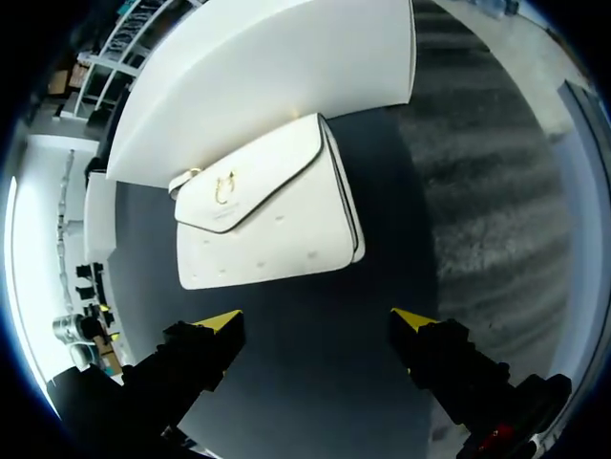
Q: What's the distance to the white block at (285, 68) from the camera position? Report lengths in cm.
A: 11.7 cm
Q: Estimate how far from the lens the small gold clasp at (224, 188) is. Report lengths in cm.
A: 16.5 cm
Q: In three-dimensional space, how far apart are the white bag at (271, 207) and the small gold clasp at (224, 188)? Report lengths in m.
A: 0.055 m
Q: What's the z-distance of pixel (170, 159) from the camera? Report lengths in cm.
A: 20.1 cm
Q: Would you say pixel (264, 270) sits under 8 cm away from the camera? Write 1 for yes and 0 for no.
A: 0
